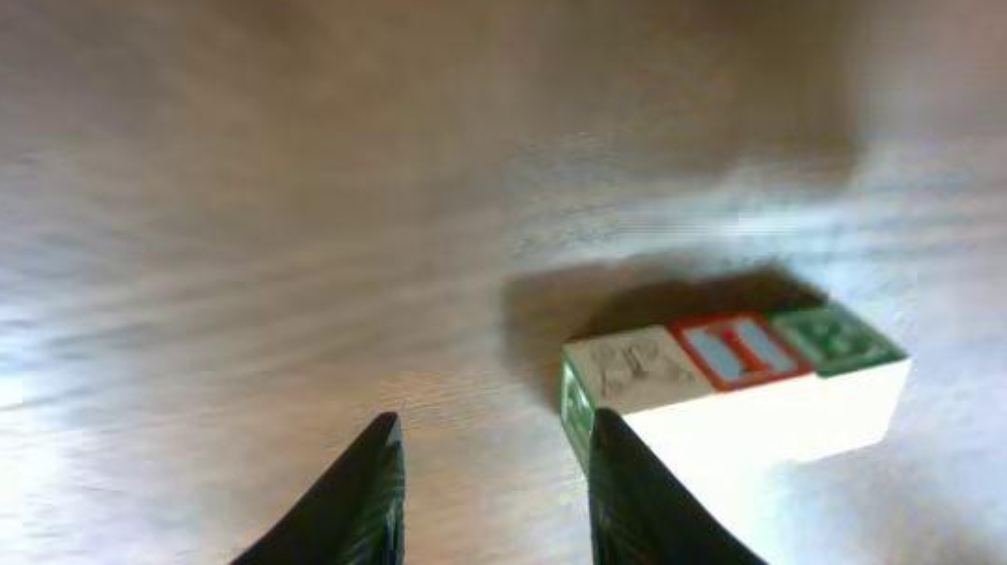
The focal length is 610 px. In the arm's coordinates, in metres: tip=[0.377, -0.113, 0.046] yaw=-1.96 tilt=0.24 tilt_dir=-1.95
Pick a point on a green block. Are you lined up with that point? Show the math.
Green block: pixel (832, 338)
Where the gripper would land: (438, 266)
Error right in the image ≈ 0.109 m
Error up in the image ≈ -0.029 m
Image right, in the arm's axes = (cos(yaw), sin(yaw)) = (cos(-1.96), sin(-1.96)) = (-0.379, -0.925)
Image up, in the arm's axes = (-sin(yaw), cos(yaw)) = (0.925, -0.379)
Move = error right * image right + error up * image up = 0.109 * (-0.379, -0.925) + (-0.029) * (0.925, -0.379) = (-0.068, -0.090) m
New position = tip + move = (0.377, -0.113) + (-0.068, -0.090) = (0.309, -0.203) m
Length of the move = sqrt((-0.068)^2 + (-0.090)^2) = 0.113 m
Lined up (within 0.02 m)? 0.113 >= 0.02, so no
